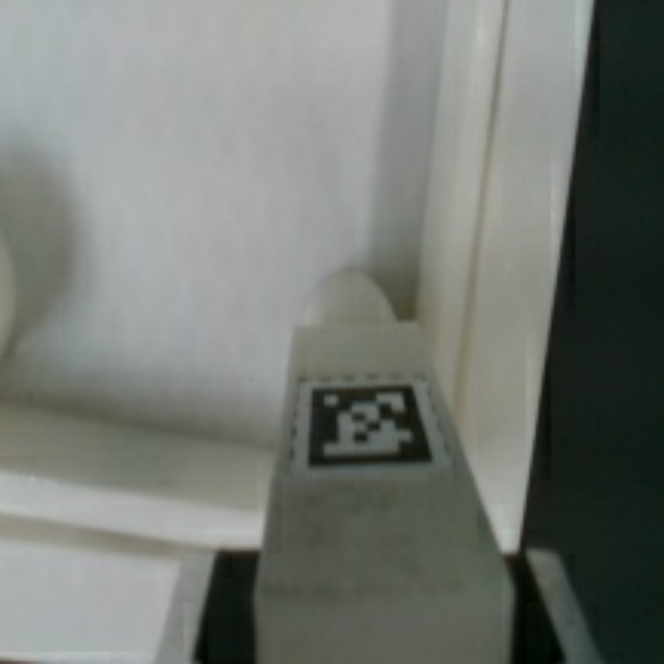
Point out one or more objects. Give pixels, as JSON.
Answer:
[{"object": "leg", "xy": [362, 451]}]

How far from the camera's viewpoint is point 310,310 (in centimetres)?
14.3

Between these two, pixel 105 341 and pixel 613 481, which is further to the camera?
pixel 613 481

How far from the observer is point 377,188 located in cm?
14.2

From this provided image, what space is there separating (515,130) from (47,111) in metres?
0.12

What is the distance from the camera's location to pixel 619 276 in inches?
6.06

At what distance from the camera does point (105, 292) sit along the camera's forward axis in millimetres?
141

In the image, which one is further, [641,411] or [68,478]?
[641,411]

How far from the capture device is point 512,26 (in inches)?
4.43

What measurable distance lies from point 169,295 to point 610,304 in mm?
138

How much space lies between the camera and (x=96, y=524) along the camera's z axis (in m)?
0.12

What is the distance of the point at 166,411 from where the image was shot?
0.15 m

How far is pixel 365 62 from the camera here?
13.6 cm

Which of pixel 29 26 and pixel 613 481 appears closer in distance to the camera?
pixel 29 26

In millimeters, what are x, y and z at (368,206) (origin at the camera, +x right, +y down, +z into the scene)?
(11, -21, 142)

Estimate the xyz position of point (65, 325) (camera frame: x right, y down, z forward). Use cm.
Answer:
(-7.7, -0.1, 14.2)

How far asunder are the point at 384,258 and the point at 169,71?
67 mm

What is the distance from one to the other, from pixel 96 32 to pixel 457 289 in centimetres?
10.3
